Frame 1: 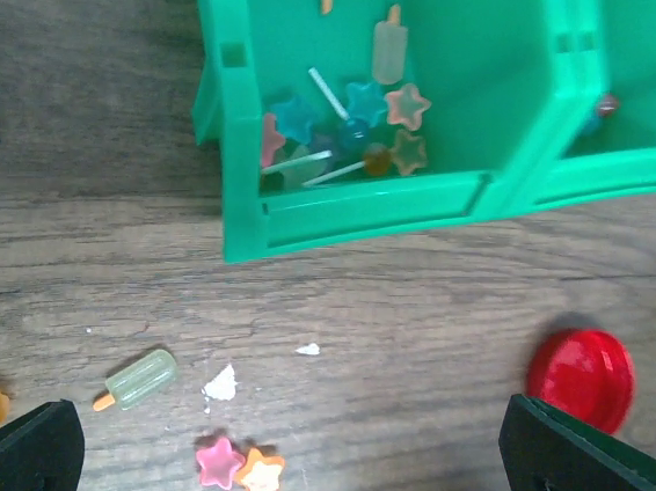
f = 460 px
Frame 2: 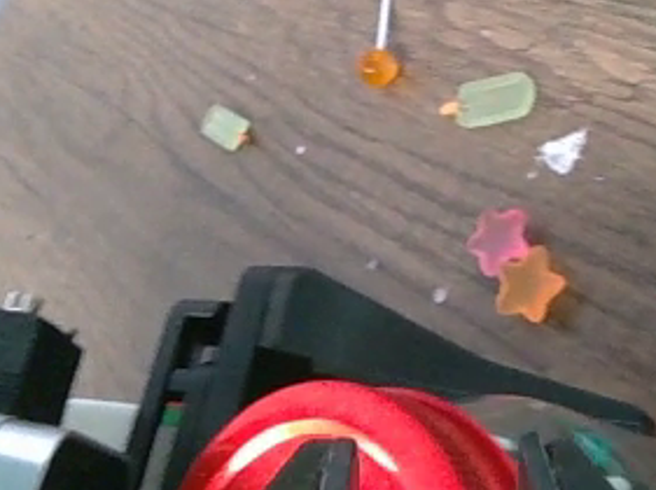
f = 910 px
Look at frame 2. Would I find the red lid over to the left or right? Right
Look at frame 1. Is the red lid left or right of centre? Right
